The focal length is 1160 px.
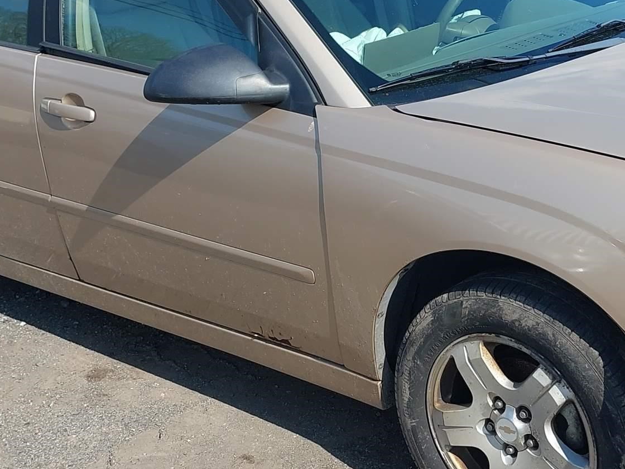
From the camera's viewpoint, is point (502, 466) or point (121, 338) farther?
point (121, 338)

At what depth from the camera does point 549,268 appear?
2.64 metres

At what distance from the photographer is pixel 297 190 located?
10.4 feet

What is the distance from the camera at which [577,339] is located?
2.65 m

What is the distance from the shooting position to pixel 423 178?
113 inches

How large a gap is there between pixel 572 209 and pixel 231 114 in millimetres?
1116

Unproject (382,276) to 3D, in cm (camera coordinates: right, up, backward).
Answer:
(18, -11, -302)

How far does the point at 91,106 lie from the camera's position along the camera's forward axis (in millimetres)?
3706

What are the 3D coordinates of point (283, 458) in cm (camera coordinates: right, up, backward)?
(-9, -68, -359)

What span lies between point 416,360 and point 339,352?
0.98 feet

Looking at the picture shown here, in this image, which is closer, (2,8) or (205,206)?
(205,206)

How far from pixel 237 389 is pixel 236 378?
0.09 m

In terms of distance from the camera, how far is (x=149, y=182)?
11.7 ft

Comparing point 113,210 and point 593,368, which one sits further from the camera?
point 113,210

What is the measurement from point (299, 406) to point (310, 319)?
0.70 m

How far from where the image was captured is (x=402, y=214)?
2910 mm

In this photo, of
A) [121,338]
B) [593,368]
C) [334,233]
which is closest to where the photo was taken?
[593,368]

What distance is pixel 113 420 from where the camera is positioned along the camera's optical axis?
392cm

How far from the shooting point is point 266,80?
10.3ft

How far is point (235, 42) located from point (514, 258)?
1.11 metres

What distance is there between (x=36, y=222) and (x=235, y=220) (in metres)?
1.04

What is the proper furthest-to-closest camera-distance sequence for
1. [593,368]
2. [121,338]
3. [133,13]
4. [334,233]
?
[121,338]
[133,13]
[334,233]
[593,368]

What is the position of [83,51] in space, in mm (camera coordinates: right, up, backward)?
(-735, 593, -3807)
